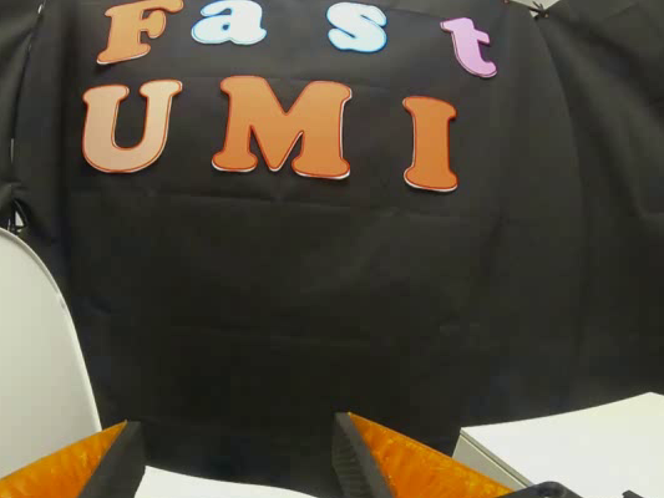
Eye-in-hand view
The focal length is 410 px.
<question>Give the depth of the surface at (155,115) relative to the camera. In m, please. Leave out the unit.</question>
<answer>1.072</answer>
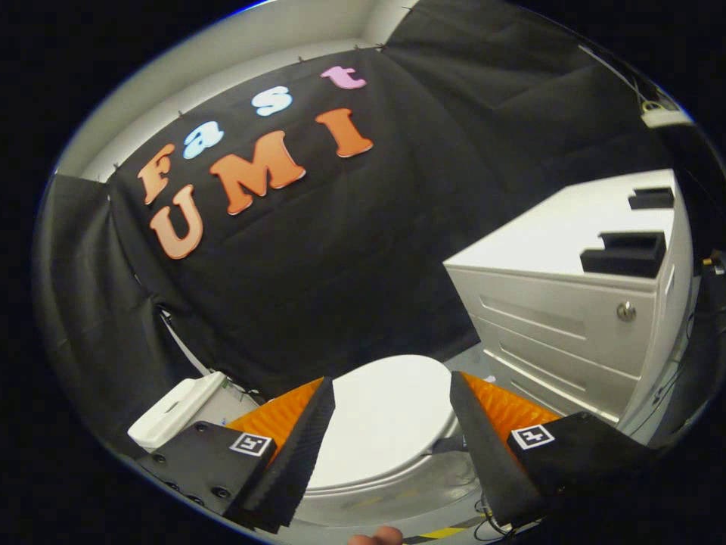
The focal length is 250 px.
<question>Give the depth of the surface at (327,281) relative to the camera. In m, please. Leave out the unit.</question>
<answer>1.048</answer>
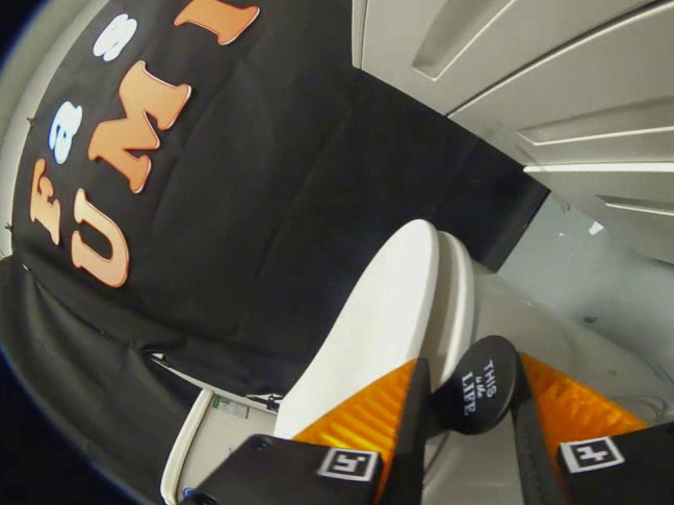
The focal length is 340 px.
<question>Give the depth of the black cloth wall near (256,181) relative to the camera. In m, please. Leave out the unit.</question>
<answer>0.964</answer>
